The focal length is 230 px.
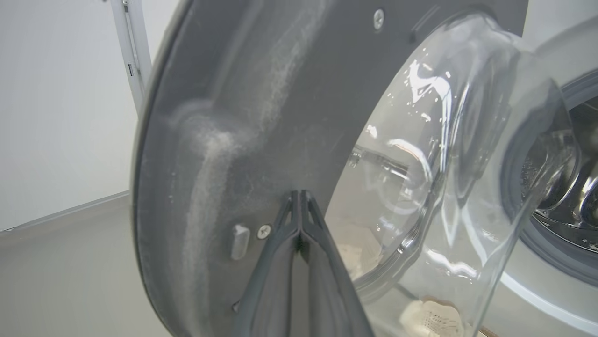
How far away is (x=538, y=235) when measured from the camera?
0.358 metres

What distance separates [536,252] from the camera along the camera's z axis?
1.202 feet

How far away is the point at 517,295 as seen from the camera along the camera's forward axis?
1.271 ft

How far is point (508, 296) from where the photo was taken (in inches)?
15.69

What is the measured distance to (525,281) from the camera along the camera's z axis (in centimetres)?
38.4

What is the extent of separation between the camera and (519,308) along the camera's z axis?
15.27 inches
